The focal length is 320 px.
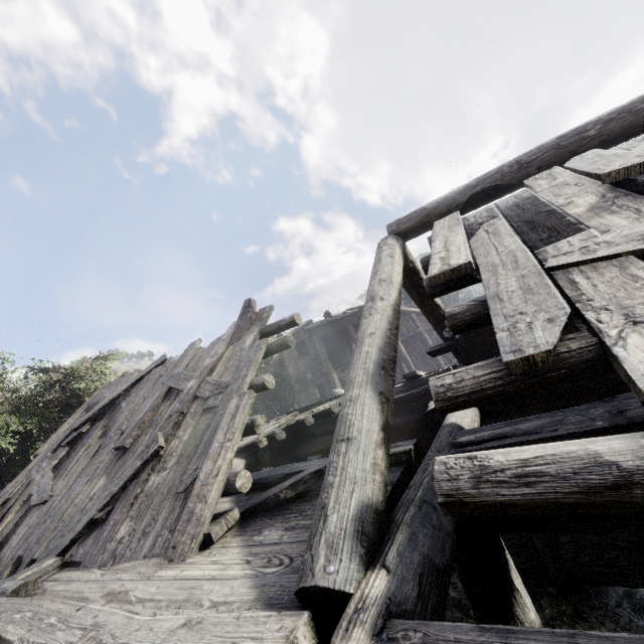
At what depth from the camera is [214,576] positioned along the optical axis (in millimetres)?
2498

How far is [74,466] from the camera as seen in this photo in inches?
241

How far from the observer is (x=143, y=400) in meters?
6.82

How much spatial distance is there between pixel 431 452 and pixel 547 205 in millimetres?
2663

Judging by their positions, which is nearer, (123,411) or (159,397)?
(159,397)

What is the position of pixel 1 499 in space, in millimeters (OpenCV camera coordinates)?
(-6952, 3852, 6984)

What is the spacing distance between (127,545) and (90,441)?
384cm

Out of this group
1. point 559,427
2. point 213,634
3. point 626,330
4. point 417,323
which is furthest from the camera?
point 417,323

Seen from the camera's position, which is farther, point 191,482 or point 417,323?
point 417,323

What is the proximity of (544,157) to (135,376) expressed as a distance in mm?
9425

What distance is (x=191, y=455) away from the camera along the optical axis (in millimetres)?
4242

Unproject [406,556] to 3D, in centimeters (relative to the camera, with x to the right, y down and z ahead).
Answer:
(44, 123, 169)

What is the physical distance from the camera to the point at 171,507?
12.1ft

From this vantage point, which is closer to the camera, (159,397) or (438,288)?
(438,288)

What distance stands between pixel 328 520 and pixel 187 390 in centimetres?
444

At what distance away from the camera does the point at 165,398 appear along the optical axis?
620cm

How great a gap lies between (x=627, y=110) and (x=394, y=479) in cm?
520

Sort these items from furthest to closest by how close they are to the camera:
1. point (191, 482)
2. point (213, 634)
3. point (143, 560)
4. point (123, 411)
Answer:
point (123, 411)
point (191, 482)
point (143, 560)
point (213, 634)

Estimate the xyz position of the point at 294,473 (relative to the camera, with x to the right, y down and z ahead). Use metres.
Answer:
(-0.35, 1.93, 4.10)

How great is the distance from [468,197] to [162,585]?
5.92 meters

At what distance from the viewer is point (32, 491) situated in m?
6.31

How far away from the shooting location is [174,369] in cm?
709

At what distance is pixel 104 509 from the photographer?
4.34 metres
